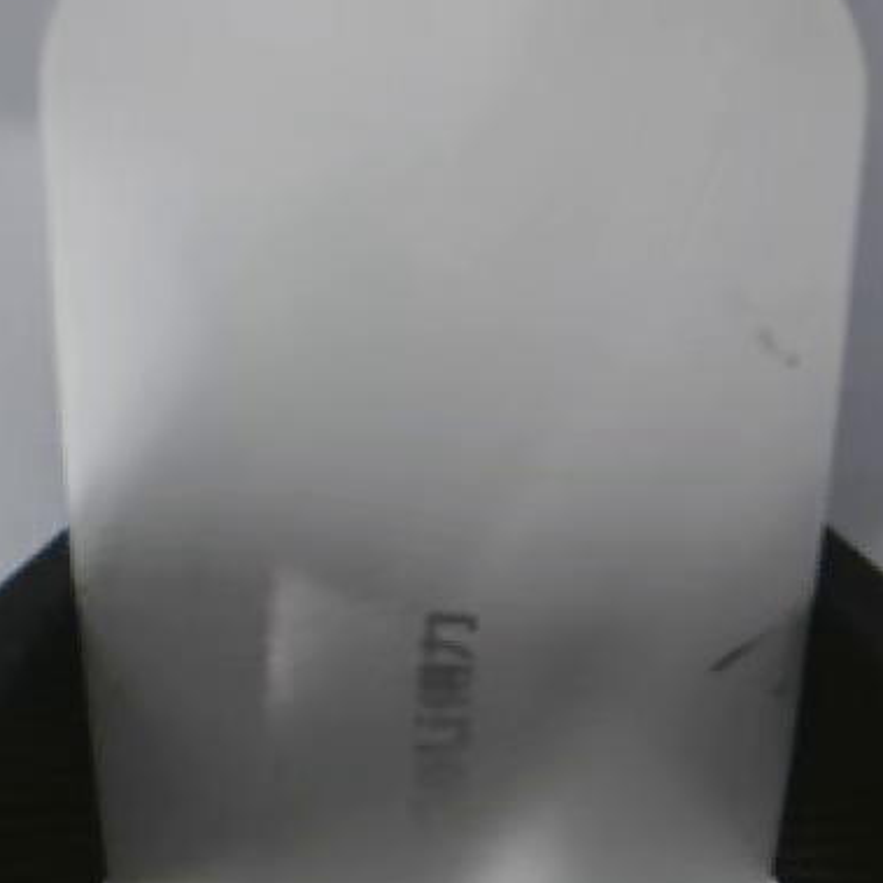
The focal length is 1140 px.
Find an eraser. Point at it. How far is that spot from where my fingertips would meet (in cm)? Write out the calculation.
Where the fingertips would meet: at (437, 569), depth ≈ 12.1 cm
Eraser: at (455, 420), depth ≈ 8.7 cm
Ahead = object depth - fingertip depth = 8.7 - 12.1 = -3.4 cm
Right of the fingertips ≈ 0.2 cm
Down from the fingertips ≈ -1.9 cm
Distance = sqrt(ahead^2 + right^2 + down^2) = sqrt((-3.4)^2 + 0.2^2 + (-1.9)^2) = 3.9 cm
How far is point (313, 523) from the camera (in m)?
0.090
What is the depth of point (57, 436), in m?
0.135
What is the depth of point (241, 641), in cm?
9.2
